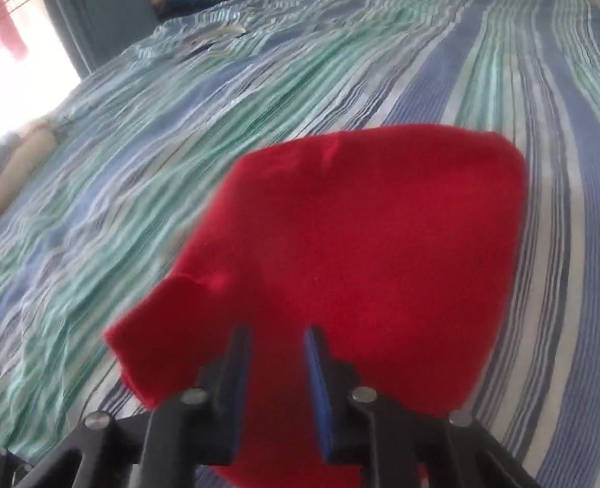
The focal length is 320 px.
| more distant: pixel (136, 115) or pixel (453, 269) | Pixel (136, 115) |
| which nearer pixel (273, 365) or pixel (191, 419) | Pixel (191, 419) |
| farthest of pixel (435, 309) and pixel (109, 409) | Pixel (109, 409) |
| pixel (140, 369) depth value | 0.133 m |
| spatial distance pixel (140, 369) to pixel (136, 115) | 0.435 m |
| pixel (191, 419)–pixel (273, 365) distance | 0.075 m |
| dist pixel (453, 269) to pixel (109, 409) | 0.227 m |
